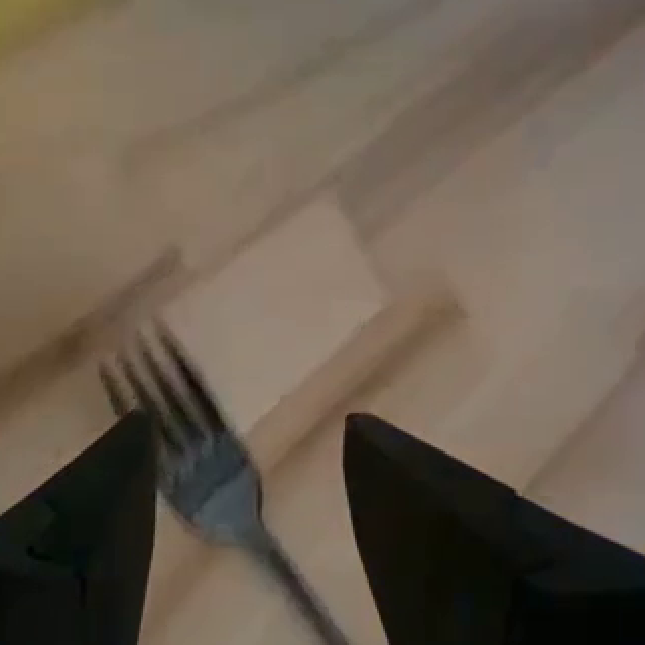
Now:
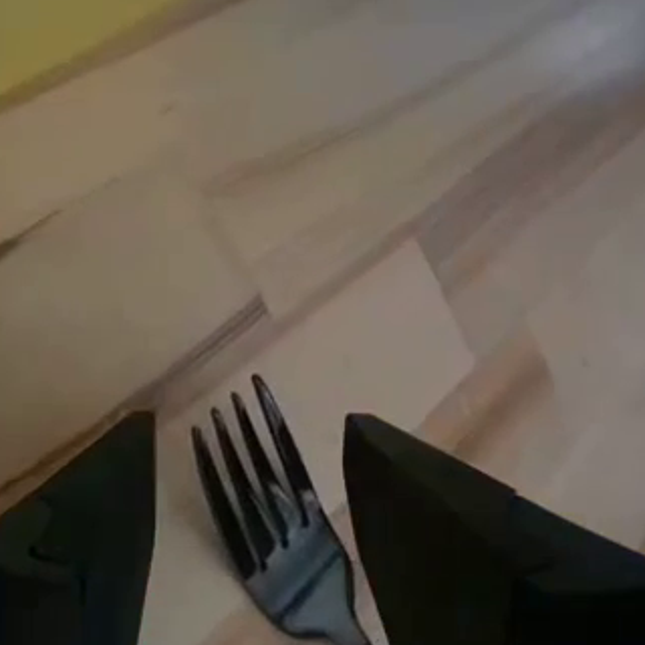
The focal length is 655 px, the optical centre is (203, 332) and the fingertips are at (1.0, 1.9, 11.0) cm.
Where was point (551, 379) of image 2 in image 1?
[465, 319]
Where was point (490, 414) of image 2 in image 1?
[399, 349]
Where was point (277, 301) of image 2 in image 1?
[191, 254]
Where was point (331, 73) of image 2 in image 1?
[252, 37]
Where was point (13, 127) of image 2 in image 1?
out of view
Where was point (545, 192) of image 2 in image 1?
[474, 136]
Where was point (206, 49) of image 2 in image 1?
[127, 25]
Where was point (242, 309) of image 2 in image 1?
[156, 261]
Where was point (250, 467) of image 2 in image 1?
[158, 394]
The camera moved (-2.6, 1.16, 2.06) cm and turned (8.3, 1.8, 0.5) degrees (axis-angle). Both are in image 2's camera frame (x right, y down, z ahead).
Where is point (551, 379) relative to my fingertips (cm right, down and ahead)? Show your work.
Match in image 1: (465, 319)
Lens distortion: small
Without the rotation = (465, 319) rotated by (-8.3, -1.8, -0.5) degrees = (444, 412)
Parallax in x = 444 - 551 = -107 px
Pixels from centre = 444 - 203 = 241 px
Depth = (focal length * move right - pixels from centre * move ahead) / parallax = (655 * (-2.6) - 241 * 2.06) / (-107) = (-1703 - 496.46) / (-107) = -2199.46 / (-107) = 20.6 cm
Right of the camera = (x - centre x) * depth / focal length = (551 - 203) * 20.6 / 655 = 10.9 cm
Down from the camera = (y - centre y) * depth / focal length = (379 - 332) * 20.6 / 655 = 1.5 cm
From the fingertips = (right, down, depth) - fingertips = (10.9, 1.5, 20.6) - (1.0, 1.9, 11.0) = (9.9, -0.4, 9.6) cm
If I closed now, would that point be between the fingertips? no
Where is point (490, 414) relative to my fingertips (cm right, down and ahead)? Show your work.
Match in image 1: (399, 349)
Lens distortion: small
Without the rotation = (399, 349) rotated by (-8.3, -1.8, -0.5) degrees = (380, 443)
Parallax in x = 380 - 490 = -110 px
Pixels from centre = 380 - 203 = 177 px
Depth = (focal length * move right - pixels from centre * move ahead) / parallax = (655 * (-2.6) - 177 * 2.06) / (-110) = (-1703 - 364.62) / (-110) = -2067.62 / (-110) = 18.8 cm
Right of the camera = (x - centre x) * depth / focal length = (490 - 203) * 18.8 / 655 = 8.2 cm
Down from the camera = (y - centre y) * depth / focal length = (414 - 332) * 18.8 / 655 = 2.4 cm
From the fingertips = (right, down, depth) - fingertips = (8.2, 2.4, 18.8) - (1.0, 1.9, 11.0) = (7.2, 0.5, 7.8) cm
If I closed now, would that point be between the fingertips? no
